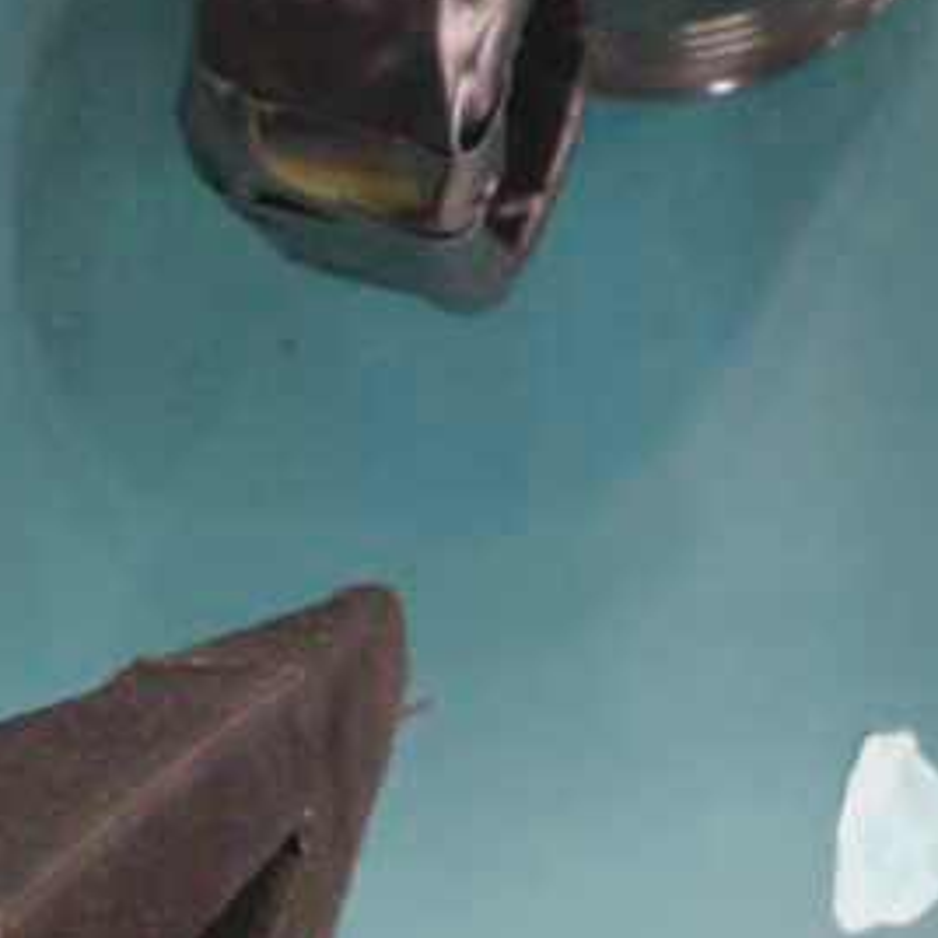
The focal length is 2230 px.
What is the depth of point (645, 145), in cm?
20.7
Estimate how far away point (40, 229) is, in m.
0.208
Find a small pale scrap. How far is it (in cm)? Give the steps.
Pixel: (901, 831)
Edges: (901, 729), (901, 929)
Span in the image = 929 - 729 = 200 px
Physical span ≈ 1.8 cm
Depth = focal length · physical span / span in the image = 2230 · 1.8 / 200 = 20.1 cm
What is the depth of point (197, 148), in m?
0.147
